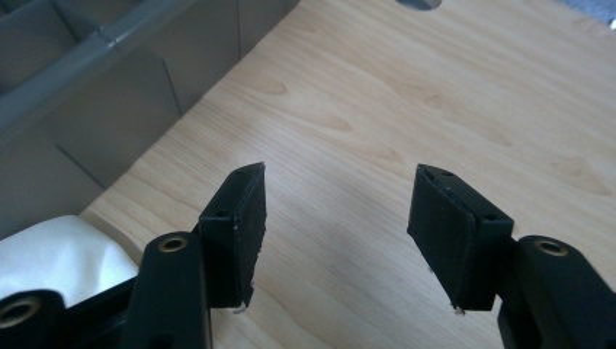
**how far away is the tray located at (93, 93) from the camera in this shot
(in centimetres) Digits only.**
12.3

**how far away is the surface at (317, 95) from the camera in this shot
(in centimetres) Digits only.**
21.5

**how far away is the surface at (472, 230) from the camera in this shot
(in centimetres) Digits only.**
7.1

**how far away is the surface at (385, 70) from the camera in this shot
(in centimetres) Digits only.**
23.3

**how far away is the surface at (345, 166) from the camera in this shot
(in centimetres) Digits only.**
19.2

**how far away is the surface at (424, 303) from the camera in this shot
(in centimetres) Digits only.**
16.1

